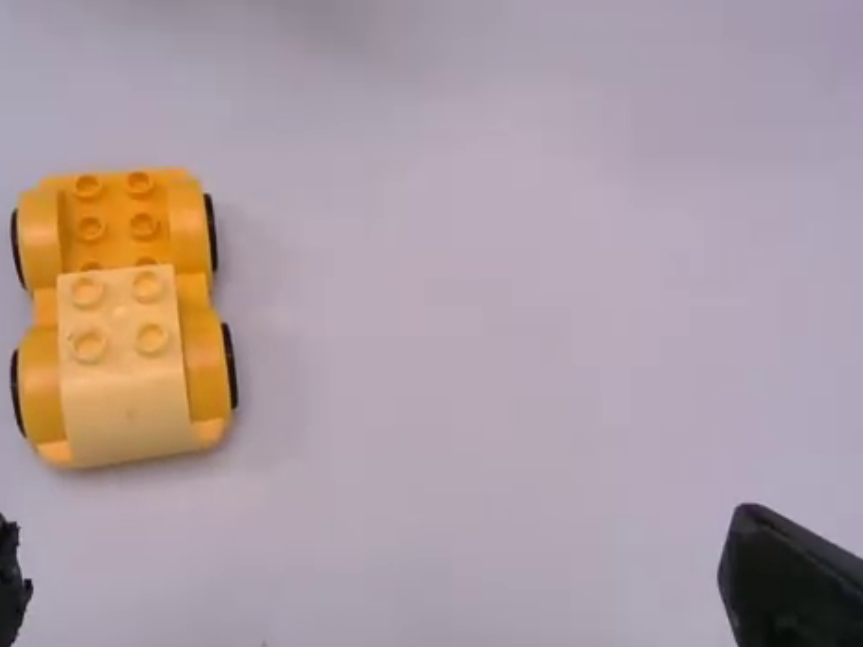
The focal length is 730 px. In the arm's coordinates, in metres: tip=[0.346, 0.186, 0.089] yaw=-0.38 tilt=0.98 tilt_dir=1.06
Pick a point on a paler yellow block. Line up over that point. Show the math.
Paler yellow block: pixel (119, 390)
Where the gripper would land: (284, 629)
Gap right in the picture ≈ -0.049 m
Gap up in the picture ≈ 0.054 m
Picture right, in the arm's axes = (cos(yaw), sin(yaw)) = (cos(-0.38), sin(-0.38)) = (0.929, -0.371)
Picture up, in the arm's axes = (-sin(yaw), cos(yaw)) = (0.371, 0.929)
Move = gap right × picture right + gap up × picture up = -0.049 × (0.929, -0.371) + 0.054 × (0.371, 0.929) = (-0.025, 0.068) m
New position = tip + move = (0.346, 0.186) + (-0.025, 0.068) = (0.321, 0.254) m
Distance to move = √((-0.025)² + 0.068²) = 0.072 m
Already lined up (within 0.02 m)? 0.072 ≥ 0.02, so no
